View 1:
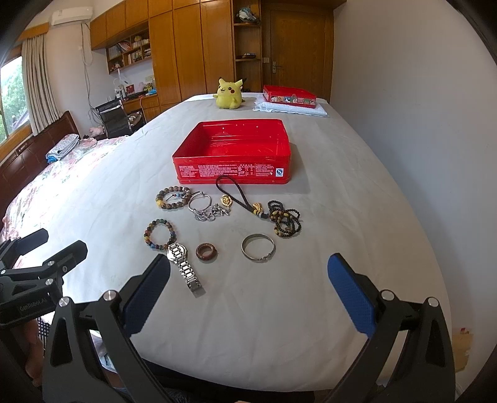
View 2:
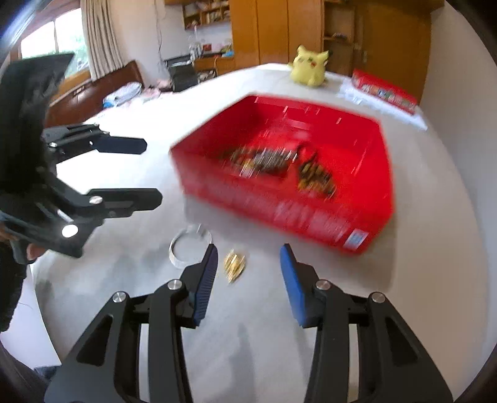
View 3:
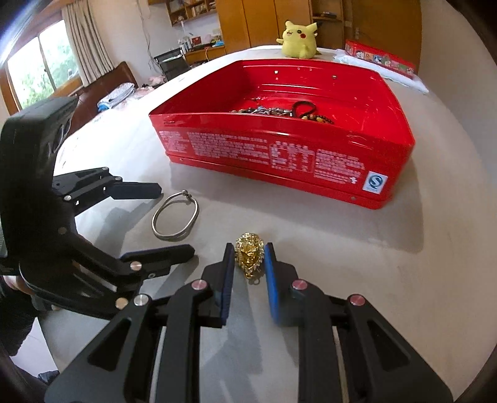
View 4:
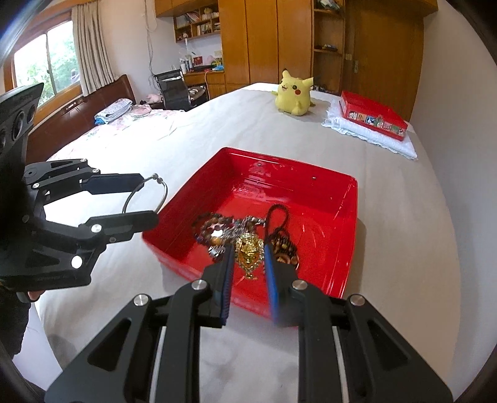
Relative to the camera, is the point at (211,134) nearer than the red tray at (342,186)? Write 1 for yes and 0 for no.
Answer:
0
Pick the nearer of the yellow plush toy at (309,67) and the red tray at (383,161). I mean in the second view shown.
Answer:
red tray
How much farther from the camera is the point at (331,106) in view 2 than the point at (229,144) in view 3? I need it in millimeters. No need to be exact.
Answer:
126
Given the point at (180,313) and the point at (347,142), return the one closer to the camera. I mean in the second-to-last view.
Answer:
point at (180,313)
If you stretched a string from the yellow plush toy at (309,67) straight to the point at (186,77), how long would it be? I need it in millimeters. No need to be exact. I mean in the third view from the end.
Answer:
2078
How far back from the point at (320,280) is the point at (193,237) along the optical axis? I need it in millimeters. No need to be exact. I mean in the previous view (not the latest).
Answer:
34
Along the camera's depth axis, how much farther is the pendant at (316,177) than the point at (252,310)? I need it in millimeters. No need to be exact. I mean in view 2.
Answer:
88
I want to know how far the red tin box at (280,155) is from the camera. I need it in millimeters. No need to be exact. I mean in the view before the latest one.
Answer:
140
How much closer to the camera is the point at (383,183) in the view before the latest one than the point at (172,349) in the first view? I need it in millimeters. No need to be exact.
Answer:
54
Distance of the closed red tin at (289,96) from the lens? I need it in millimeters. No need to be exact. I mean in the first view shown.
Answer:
803
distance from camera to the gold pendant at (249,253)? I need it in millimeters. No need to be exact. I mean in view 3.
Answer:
119
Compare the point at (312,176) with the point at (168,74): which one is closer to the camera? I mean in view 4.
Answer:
point at (312,176)
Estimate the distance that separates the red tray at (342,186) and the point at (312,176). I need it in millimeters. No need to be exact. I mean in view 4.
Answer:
53
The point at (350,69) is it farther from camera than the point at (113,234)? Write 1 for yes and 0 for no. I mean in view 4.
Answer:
1
